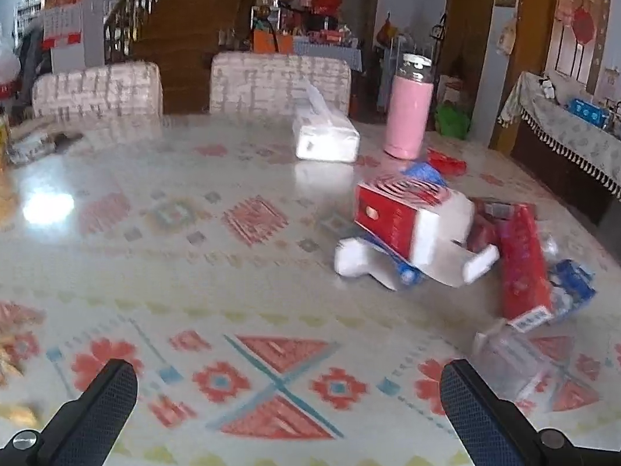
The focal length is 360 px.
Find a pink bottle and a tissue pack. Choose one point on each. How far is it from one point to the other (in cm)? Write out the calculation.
Pink bottle: at (407, 115), depth ~ 54.6 cm
Tissue pack: at (327, 138), depth ~ 52.6 cm
Gap across the image ~ 15.2 cm
Depth gap = 54.6 - 52.6 = 2.0 cm
Straight-line distance = sqrt(gap across the image**2 + depth gap**2) = sqrt(15.2**2 + 2.0**2) = 15.3 cm
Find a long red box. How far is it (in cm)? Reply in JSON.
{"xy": [524, 265], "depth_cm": 28.6}
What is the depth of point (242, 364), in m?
0.241
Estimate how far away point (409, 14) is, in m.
3.832
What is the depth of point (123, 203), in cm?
41.0
